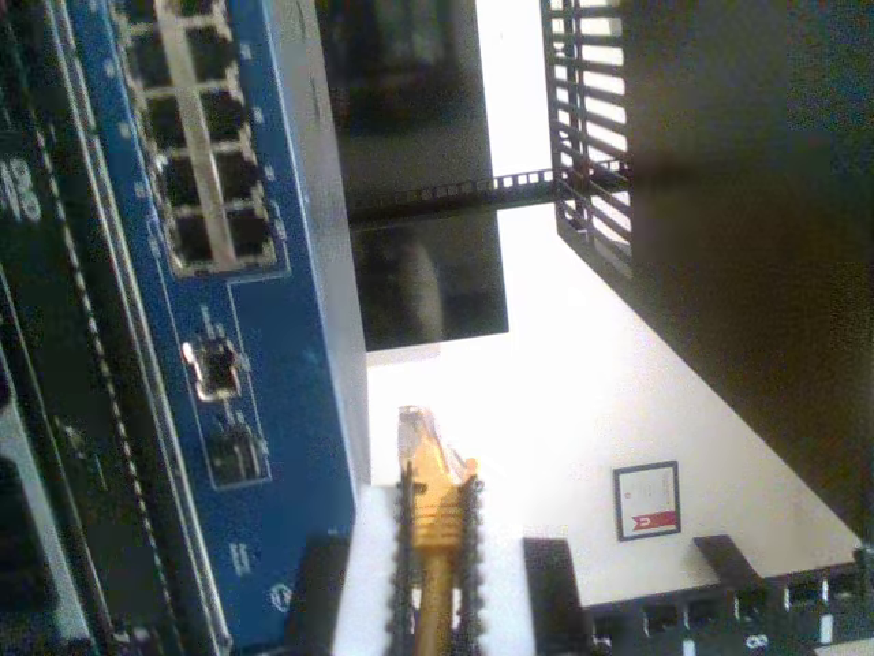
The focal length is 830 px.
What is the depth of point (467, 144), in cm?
270.4
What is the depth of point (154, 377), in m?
0.212
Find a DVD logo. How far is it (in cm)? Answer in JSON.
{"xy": [19, 198], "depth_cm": 18.9}
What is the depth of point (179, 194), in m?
0.204
